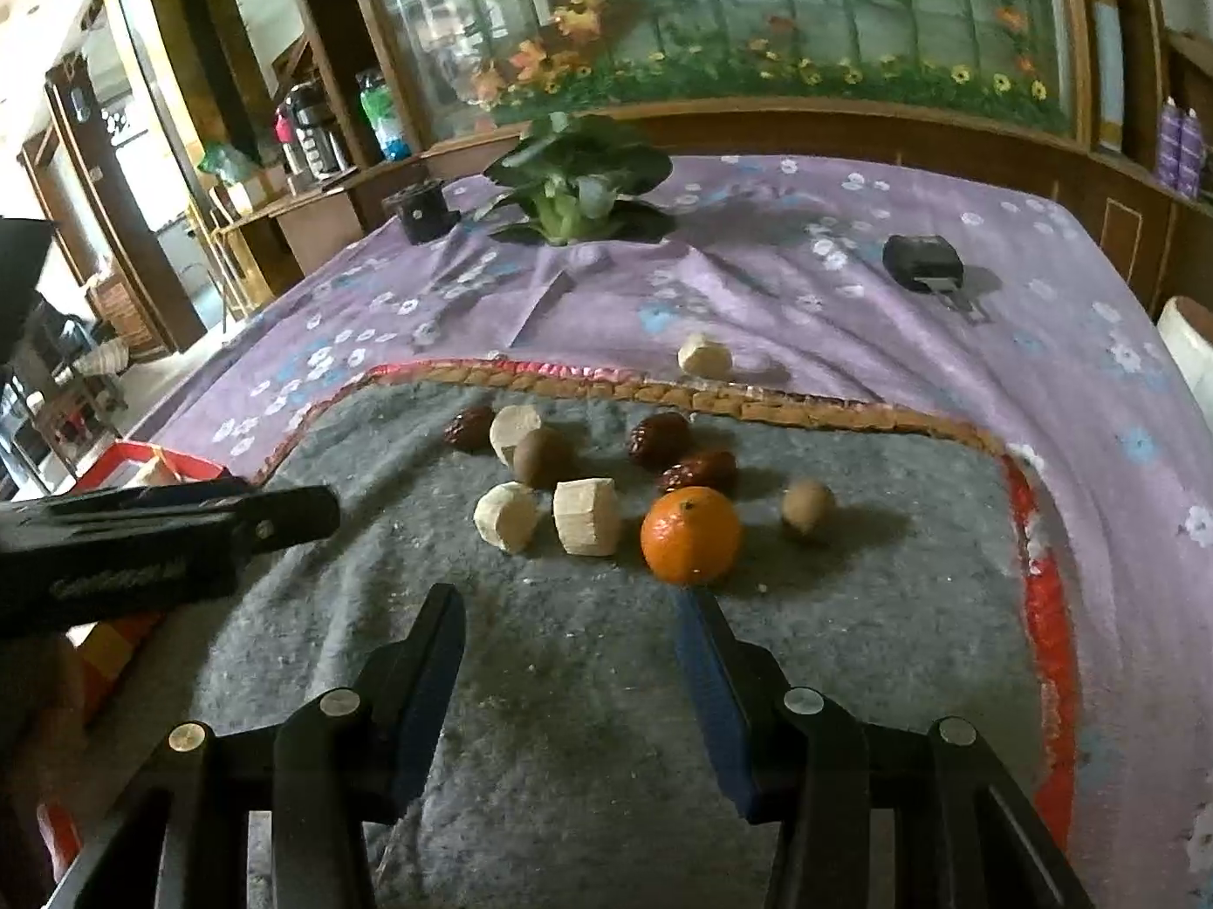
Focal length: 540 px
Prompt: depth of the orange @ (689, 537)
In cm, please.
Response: 16.8 cm

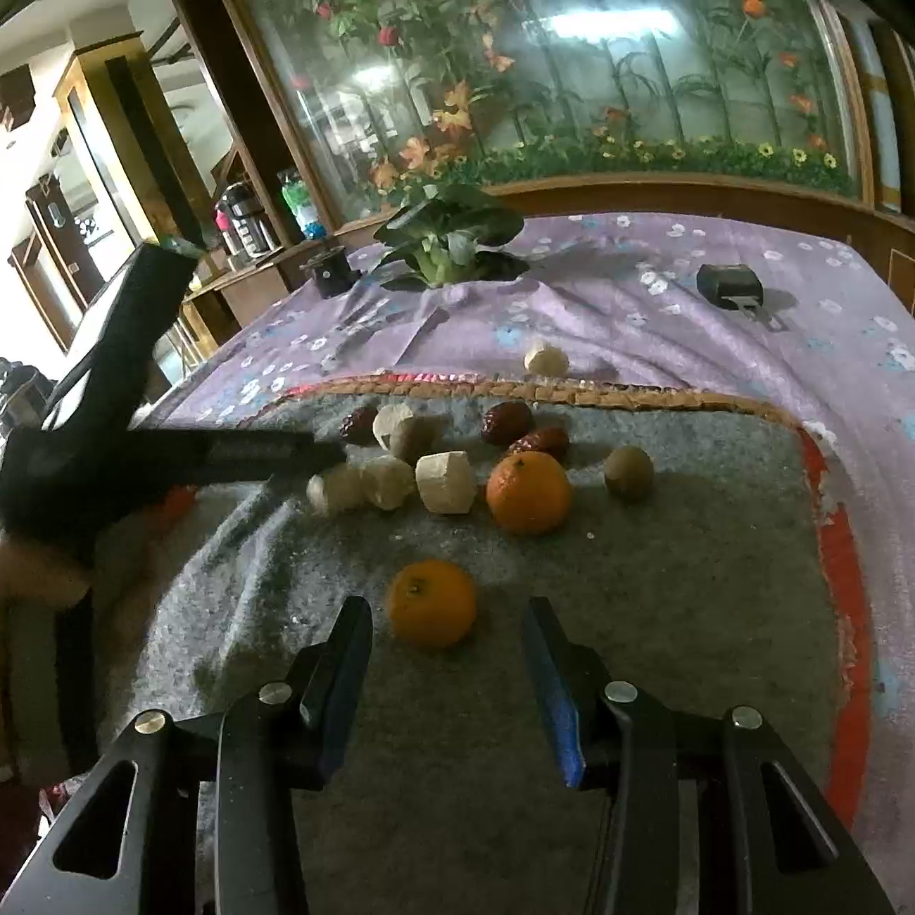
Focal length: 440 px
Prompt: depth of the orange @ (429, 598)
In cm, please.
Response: 14.8 cm

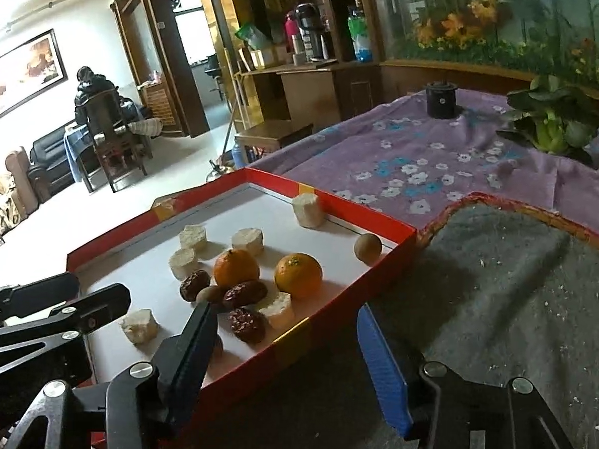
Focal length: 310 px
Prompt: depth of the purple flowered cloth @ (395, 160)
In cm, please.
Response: 39.7 cm

